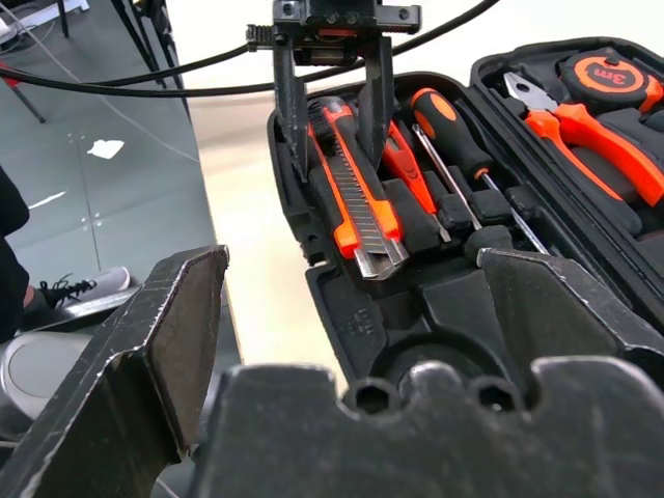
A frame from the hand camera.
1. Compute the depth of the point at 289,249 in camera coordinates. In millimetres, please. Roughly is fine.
239 mm.
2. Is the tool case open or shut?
The tool case is open.
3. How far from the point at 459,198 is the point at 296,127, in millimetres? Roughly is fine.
98 mm.
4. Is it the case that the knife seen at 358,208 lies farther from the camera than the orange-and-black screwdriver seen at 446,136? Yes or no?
No.
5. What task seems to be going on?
A robot gripper seems to be picking up or putting back a utility knife in a tool case.
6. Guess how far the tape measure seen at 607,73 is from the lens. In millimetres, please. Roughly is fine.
286 mm.
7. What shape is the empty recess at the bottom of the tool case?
Round
